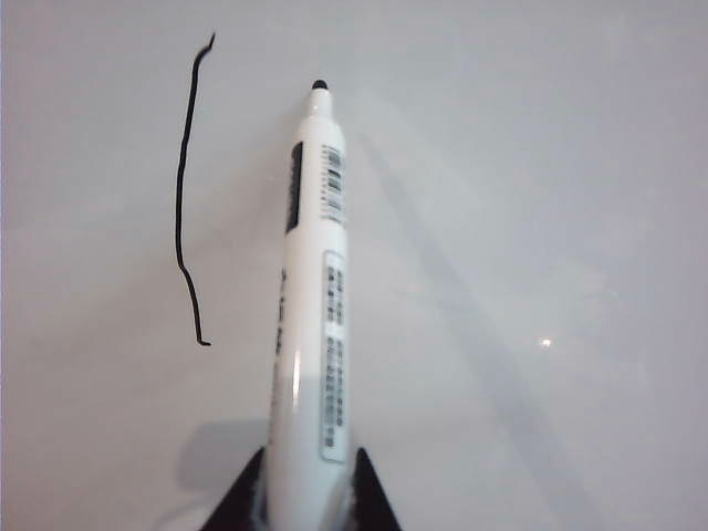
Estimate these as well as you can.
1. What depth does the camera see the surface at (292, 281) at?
10.6 centimeters
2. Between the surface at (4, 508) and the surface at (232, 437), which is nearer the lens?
the surface at (232, 437)
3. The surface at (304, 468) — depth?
8.8 centimeters
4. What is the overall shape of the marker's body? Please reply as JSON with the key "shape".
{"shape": "cylinder"}
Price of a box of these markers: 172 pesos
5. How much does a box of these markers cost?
172 pesos
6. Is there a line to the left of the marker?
Yes, there is.
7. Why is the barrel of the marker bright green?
It isn't green; it's white.
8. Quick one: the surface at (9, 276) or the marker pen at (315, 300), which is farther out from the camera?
the surface at (9, 276)
